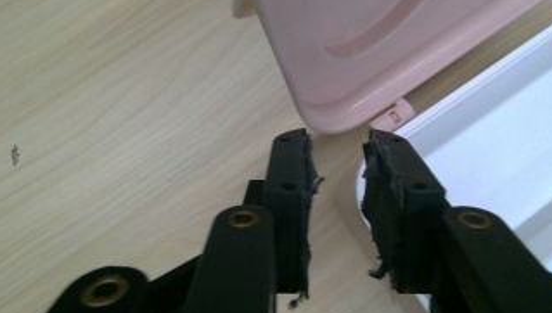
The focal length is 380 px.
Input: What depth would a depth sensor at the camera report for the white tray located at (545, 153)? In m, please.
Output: 0.188m
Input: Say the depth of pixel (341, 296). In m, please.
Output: 0.272m
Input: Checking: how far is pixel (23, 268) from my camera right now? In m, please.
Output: 0.288m
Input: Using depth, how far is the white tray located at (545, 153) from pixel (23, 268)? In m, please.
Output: 0.352m
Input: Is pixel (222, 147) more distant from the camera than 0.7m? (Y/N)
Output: N
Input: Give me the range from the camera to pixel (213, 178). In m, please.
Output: 0.290m
